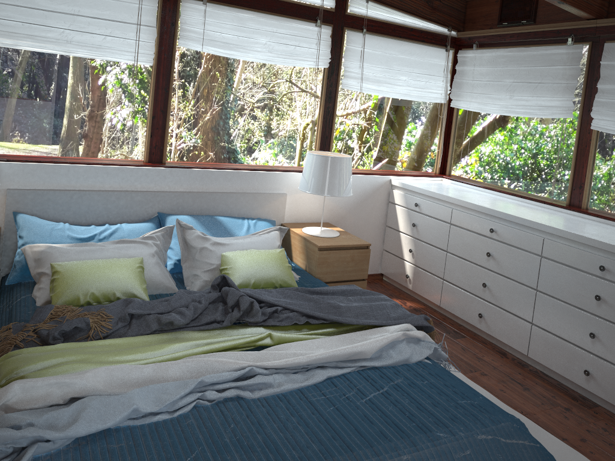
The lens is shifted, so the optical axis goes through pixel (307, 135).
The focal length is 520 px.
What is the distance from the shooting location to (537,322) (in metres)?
3.17

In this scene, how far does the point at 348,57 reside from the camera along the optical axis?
433 centimetres

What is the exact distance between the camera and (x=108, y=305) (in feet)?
8.15

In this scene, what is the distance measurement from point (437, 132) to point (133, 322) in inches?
132

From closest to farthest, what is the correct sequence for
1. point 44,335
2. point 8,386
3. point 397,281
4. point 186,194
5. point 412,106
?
point 8,386
point 44,335
point 186,194
point 397,281
point 412,106

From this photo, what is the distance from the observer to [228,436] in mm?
1782

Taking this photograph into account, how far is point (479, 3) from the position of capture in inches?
189

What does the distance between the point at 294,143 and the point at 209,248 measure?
1.30 metres

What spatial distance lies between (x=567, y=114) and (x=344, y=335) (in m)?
2.39

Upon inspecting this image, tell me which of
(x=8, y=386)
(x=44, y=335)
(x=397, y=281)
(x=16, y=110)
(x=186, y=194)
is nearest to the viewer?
(x=8, y=386)

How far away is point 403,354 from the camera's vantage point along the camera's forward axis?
7.95 ft

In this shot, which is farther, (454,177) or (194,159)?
(454,177)

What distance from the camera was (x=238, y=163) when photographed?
399 centimetres

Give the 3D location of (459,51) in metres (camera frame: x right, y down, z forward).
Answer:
(1.39, -0.76, 4.79)

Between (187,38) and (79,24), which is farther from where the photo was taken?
(187,38)

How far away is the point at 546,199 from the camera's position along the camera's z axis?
3.98 meters

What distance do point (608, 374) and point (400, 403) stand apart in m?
1.41

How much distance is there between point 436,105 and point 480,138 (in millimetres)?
513

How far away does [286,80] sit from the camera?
13.5ft

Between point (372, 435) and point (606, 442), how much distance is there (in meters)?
1.41

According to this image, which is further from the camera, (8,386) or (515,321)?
(515,321)

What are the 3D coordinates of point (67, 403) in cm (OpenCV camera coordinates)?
(-83, 93, 181)

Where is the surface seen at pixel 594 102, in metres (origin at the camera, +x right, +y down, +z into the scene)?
(1.97, -0.22, 3.59)
